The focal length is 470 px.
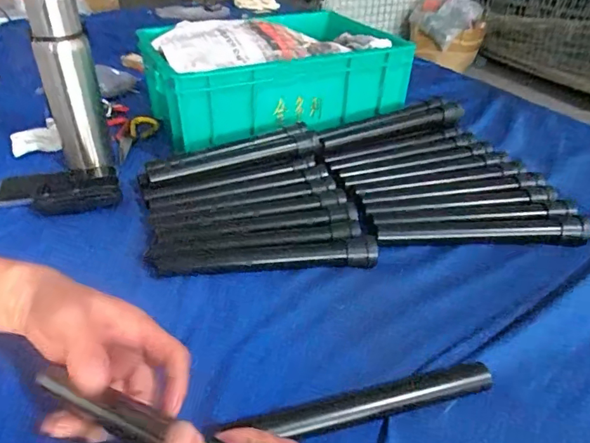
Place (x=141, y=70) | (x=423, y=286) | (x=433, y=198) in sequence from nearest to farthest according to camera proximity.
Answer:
(x=423, y=286)
(x=433, y=198)
(x=141, y=70)

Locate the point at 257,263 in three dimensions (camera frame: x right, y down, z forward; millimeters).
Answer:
(-42, 47, 517)

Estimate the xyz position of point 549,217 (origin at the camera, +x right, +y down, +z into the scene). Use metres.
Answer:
(0.303, -0.003, 0.581)

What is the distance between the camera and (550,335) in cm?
45.0

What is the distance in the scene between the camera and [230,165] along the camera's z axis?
26.24 inches

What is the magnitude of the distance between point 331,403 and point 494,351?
0.551 feet

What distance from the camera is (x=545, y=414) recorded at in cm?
38.1

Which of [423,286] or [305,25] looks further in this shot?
[305,25]

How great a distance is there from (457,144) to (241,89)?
34.0 cm

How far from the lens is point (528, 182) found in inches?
25.47

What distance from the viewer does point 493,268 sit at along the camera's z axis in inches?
20.82

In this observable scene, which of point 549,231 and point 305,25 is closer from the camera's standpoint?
point 549,231

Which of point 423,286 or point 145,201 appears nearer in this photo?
point 423,286

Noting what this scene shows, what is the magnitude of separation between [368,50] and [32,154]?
21.87 inches

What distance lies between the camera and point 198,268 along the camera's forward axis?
1.687ft

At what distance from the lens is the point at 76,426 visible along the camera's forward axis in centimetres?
30.1

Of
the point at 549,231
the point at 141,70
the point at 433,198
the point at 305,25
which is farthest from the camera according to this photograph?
the point at 141,70

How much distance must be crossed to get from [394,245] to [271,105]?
1.002ft

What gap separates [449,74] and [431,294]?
0.777 metres

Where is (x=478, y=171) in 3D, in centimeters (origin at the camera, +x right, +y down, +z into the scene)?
(25.9, -6.9, 68.8)

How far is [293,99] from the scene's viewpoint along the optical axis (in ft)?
2.407

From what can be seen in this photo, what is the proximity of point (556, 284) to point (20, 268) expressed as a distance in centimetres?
51.3

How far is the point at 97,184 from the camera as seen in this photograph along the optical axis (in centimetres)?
64.7
